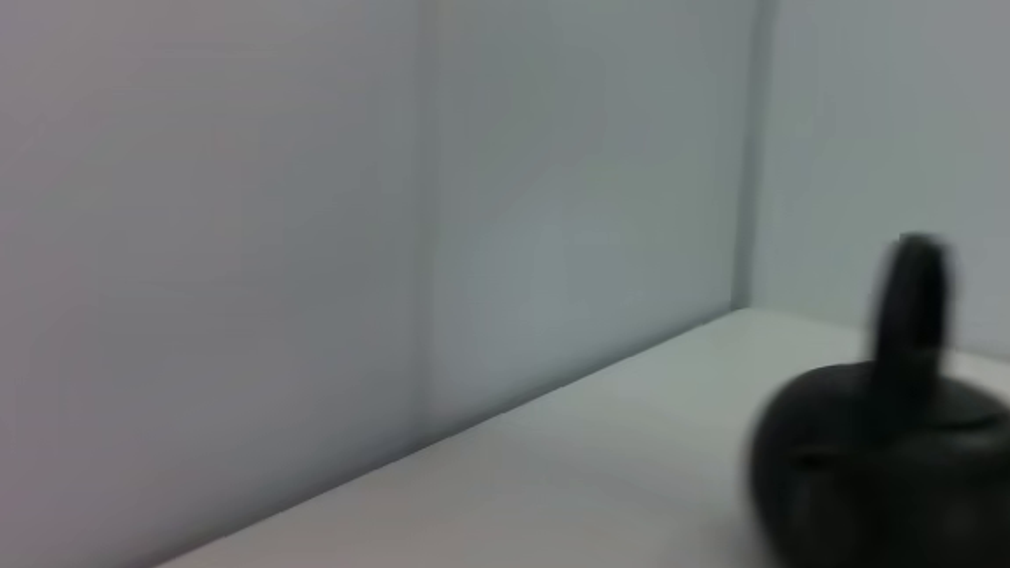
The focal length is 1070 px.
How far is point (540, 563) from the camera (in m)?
0.48
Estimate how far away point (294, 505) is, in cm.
51.5
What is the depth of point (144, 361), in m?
0.44
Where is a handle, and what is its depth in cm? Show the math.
Position in the image: (910, 322)
Edges: (897, 432), (922, 236)
Apparent span = sqrt((922 - 897)**2 + (432 - 236)**2) = 198 px
True span ~ 8.5 cm
Depth = focal length * true span / apparent span = 1070 * 8.5 / 198 = 45.9 cm
